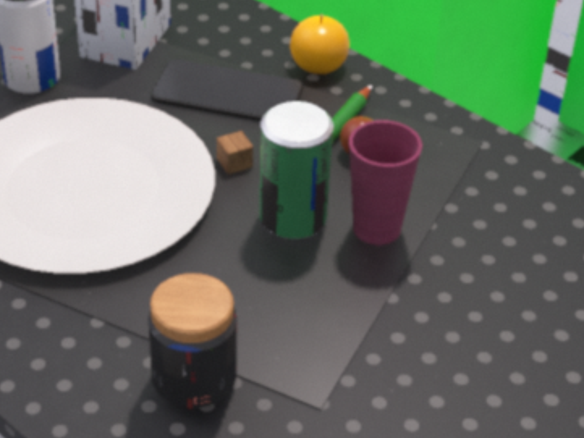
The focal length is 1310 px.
Camera-to-cup at [379, 181] range? A rough figure will do.
The camera's distance to the cup at [379, 181] comes out to 1.2 m.
Distance of the plate at [80, 185] from the lens? A rough figure will do.
From the viewpoint of this photo, the plate at [80, 185] is 1.3 m away.
what depth is the phone at [224, 89] at
A rough figure will do.
The phone at [224, 89] is at a depth of 1.4 m.
Which of the two, the surface at [403, 44] or the cube at [235, 152], is further from the camera?
Out of the surface at [403, 44] and the cube at [235, 152], the one further from the camera is the surface at [403, 44].
Say whether the surface at [175, 227] sits closer to the lens than the surface at [88, 67] does.
yes
how far apart the cup at [379, 181] and the surface at [93, 52]
A rough figure will do.
Measured point to point, the cup at [379, 181] and the surface at [93, 52] are 0.4 m apart.
How far is the surface at [180, 254] from me, looking through this camera? A rough figure will do.
The surface at [180, 254] sits 1.2 m from the camera.
please estimate depth for the surface at [96, 233]
A rough figure will do.
The surface at [96, 233] lies at roughly 1.3 m from the camera.
